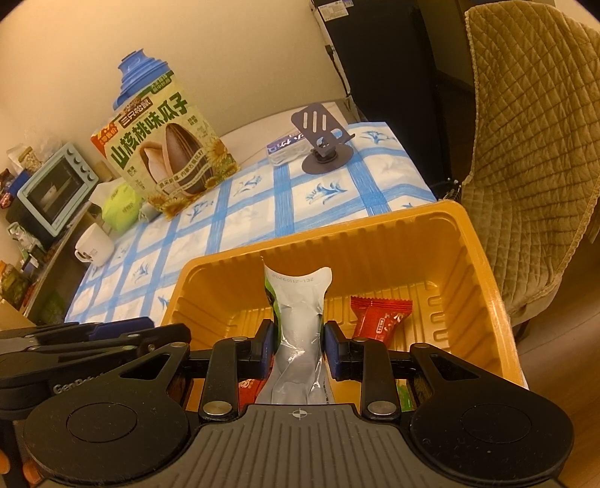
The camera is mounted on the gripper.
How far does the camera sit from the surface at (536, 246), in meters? approx. 0.494 m
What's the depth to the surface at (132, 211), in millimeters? approx. 625 mm
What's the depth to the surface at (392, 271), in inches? approx. 9.3 in
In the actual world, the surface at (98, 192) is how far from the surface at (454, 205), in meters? approx. 0.770 m
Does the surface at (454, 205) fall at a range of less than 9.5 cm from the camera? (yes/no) no
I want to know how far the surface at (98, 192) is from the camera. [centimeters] approx. 58.4 cm
